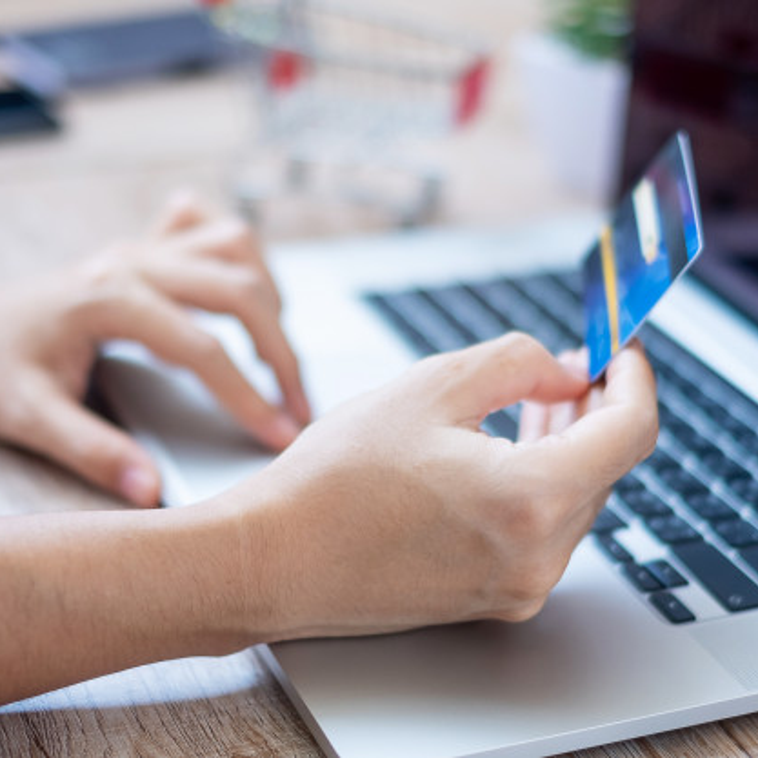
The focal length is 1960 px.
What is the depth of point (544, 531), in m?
0.574
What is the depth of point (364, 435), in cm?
59.3
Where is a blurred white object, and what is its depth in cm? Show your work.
Position in the image: (575, 113)
Opposite edges: (548, 35), (608, 202)
Size in the image = √((608 − 548)² + (202 − 35)²) = 177 px
Physical size ≈ 9.1 cm
Distance = focal length × physical size / size in the image = 1960 × 9.1 / 177 = 100.8 cm
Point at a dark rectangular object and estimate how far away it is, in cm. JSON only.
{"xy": [109, 49], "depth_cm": 117.0}
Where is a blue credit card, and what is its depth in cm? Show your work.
Position in the image: (640, 251)
Opposite edges: (589, 373), (688, 137)
Size in the image = √((688 − 589)² + (373 − 137)²) = 256 px
Physical size ≈ 8.3 cm
Distance = focal length × physical size / size in the image = 1960 × 8.3 / 256 = 63.5 cm
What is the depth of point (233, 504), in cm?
59.8
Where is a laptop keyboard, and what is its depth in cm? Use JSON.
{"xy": [700, 471], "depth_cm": 68.4}
